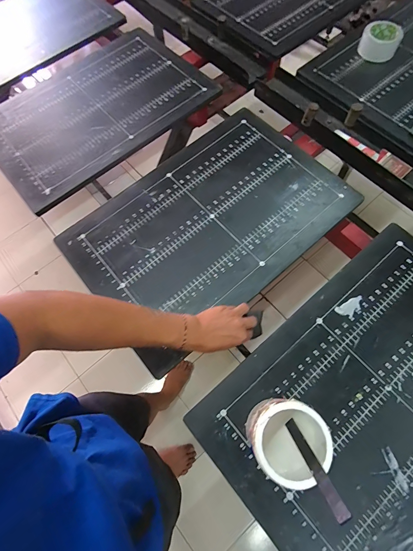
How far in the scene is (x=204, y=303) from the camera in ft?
1.960

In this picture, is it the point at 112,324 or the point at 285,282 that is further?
the point at 285,282

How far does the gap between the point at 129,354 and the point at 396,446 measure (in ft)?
4.201

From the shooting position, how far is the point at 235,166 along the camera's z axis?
2.381 ft

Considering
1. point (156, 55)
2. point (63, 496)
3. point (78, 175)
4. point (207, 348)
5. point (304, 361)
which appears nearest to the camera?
point (63, 496)

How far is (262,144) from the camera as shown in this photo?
745 millimetres

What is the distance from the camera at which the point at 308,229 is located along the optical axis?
2.119 feet

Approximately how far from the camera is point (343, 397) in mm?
521

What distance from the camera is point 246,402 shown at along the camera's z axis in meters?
0.525

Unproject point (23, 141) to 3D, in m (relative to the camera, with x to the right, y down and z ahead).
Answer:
(-0.501, -0.366, 0.804)

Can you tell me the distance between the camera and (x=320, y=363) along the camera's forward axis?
54.6 cm

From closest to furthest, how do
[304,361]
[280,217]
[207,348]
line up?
1. [207,348]
2. [304,361]
3. [280,217]

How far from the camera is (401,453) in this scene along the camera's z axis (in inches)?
19.29

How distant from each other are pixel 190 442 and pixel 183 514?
0.280 m

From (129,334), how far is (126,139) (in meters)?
0.586

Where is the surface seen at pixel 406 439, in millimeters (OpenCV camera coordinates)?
(339, 278, 497)

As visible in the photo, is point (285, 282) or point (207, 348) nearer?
point (207, 348)

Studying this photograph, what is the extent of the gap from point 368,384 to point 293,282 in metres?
1.079

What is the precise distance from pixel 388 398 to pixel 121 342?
1.549 ft

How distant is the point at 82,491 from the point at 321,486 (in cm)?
28.1

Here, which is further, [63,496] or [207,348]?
[207,348]

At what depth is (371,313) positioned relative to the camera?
57.3cm

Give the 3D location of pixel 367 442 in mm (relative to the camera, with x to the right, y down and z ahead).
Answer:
(273, 283, 497)
